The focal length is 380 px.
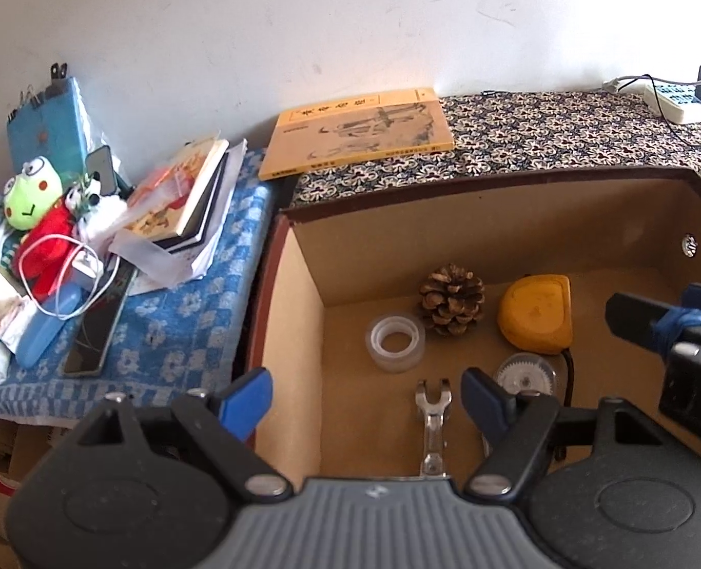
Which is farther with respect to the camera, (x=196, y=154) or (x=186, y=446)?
(x=196, y=154)

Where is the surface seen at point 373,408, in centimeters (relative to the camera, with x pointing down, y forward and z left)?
(8.6, 25.4, -1.5)

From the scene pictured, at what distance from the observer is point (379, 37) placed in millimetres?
472

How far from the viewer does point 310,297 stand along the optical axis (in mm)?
277

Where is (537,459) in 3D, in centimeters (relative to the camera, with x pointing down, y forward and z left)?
(3.6, 6.5, -3.7)

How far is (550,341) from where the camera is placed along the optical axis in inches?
9.26

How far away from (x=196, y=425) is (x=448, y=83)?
58.9cm

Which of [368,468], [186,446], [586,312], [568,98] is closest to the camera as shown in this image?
[186,446]

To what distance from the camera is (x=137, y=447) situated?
6.7cm

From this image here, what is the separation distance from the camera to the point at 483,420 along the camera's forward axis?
0.11 meters

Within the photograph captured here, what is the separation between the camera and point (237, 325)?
1.152ft

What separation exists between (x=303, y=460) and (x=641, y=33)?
0.74m

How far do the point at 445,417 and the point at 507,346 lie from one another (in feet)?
0.24

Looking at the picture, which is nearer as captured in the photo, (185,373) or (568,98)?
(185,373)

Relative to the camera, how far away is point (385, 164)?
1.441ft

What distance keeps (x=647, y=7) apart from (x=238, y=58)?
666 mm

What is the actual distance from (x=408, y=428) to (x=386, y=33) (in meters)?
0.51

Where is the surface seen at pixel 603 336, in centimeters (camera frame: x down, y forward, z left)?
(4.0, 24.0, -18.9)

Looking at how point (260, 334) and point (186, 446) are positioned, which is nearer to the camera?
point (186, 446)

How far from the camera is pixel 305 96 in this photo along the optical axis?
21.64 inches

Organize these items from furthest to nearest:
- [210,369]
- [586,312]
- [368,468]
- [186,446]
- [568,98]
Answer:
1. [568,98]
2. [210,369]
3. [586,312]
4. [368,468]
5. [186,446]

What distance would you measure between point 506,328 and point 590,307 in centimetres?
8.1

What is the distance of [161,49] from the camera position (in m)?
0.47
